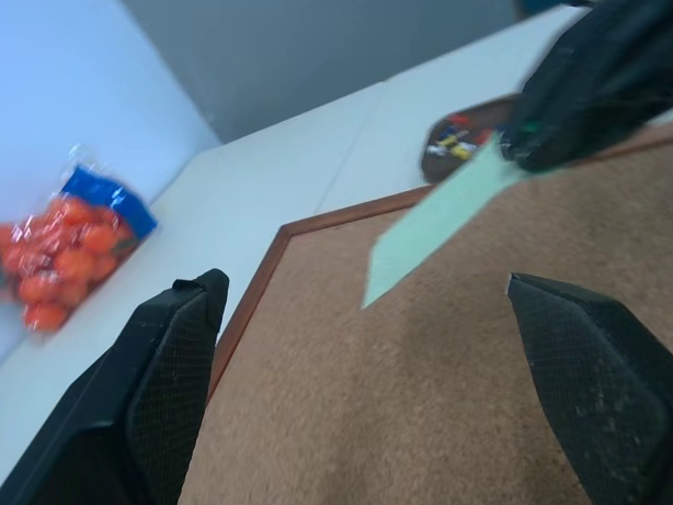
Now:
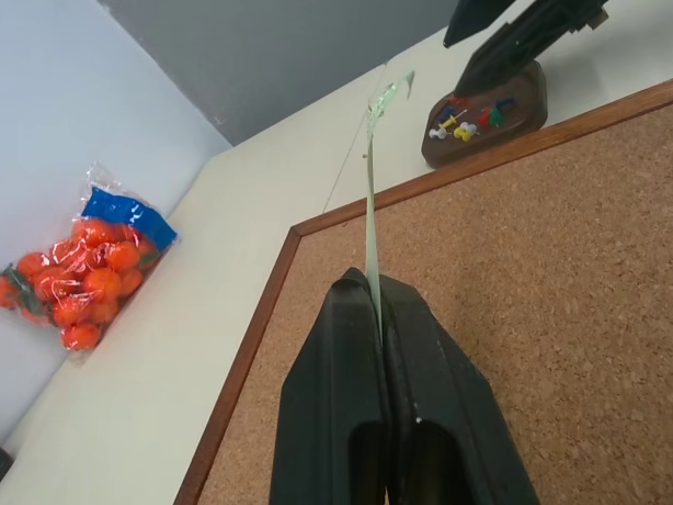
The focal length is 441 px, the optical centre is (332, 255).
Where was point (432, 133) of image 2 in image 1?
[431, 149]
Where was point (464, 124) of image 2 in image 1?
[463, 144]
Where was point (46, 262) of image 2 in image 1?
[18, 235]
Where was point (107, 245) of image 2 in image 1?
[85, 225]
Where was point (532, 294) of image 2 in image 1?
hidden
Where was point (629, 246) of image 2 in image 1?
[620, 269]
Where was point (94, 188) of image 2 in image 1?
[78, 165]
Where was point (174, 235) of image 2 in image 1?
[155, 224]
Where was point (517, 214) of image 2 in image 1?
[513, 232]
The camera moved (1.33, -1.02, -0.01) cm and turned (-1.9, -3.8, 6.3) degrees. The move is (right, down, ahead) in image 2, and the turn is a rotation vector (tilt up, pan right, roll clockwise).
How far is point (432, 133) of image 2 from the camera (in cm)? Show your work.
Match in image 1: (431, 149)
Lens distortion: small
Without the rotation = (431, 149) rotated by (1.9, 3.8, -6.3) degrees = (450, 119)
Disparity in x = 450 − 432 = 18 px
Pixels from centre = 450 − 332 = 118 px
Depth = (focal length × move right − pixels from centre × move ahead) / disparity = (441 × 1.33 − 118 × (-0.01)) / 18 = (586.53 − (-1.18)) / 18 = 587.71 / 18 = 32.7 cm
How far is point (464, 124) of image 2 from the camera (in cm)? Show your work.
Match in image 1: (463, 144)
Lens distortion: small
Without the rotation = (463, 144) rotated by (1.9, 3.8, -6.3) degrees = (483, 110)
Disparity in x = 483 − 464 = 19 px
Pixels from centre = 483 − 332 = 151 px
Depth = (focal length × move right − pixels from centre × move ahead) / disparity = (441 × 1.33 − 151 × (-0.01)) / 19 = (586.53 − (-1.51)) / 19 = 588.04 / 19 = 30.9 cm
